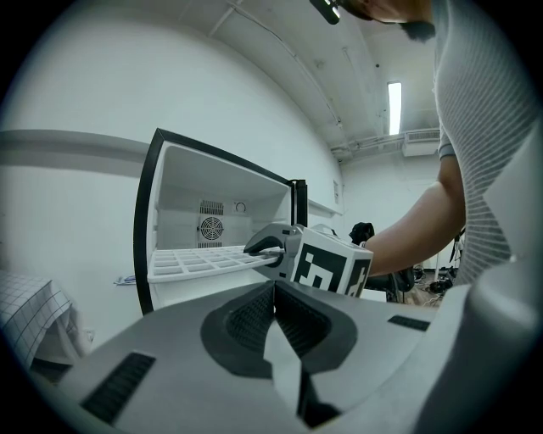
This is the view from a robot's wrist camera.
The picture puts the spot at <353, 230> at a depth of 1.8 meters.
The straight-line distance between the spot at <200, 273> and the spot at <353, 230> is 2.1 meters.
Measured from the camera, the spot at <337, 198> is 2.8 meters away.
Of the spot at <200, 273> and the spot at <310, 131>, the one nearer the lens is the spot at <200, 273>.
